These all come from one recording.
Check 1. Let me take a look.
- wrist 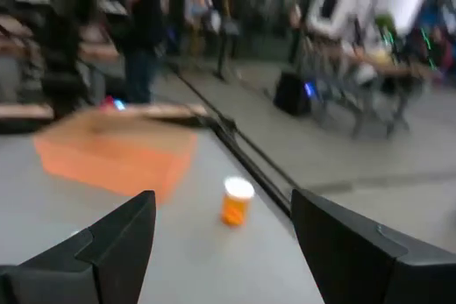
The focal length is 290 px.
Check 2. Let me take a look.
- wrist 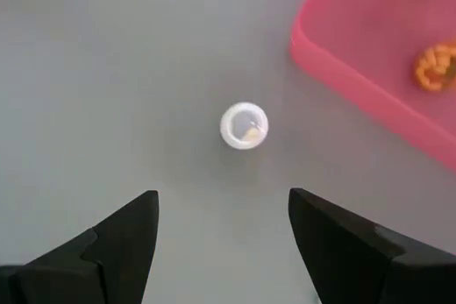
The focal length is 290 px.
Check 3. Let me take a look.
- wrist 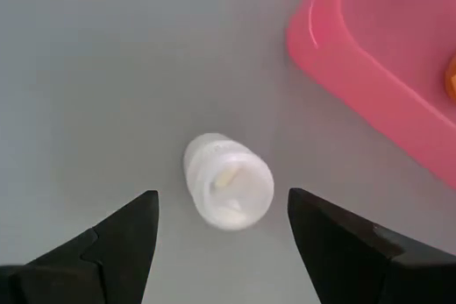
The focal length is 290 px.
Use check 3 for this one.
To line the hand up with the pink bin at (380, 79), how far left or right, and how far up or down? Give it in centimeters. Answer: 7.8 centimetres right; 4.2 centimetres up
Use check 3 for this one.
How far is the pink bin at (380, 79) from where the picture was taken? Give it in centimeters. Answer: Roughly 14.2 centimetres
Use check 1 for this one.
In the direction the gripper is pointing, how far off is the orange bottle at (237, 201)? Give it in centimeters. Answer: Roughly 26.2 centimetres
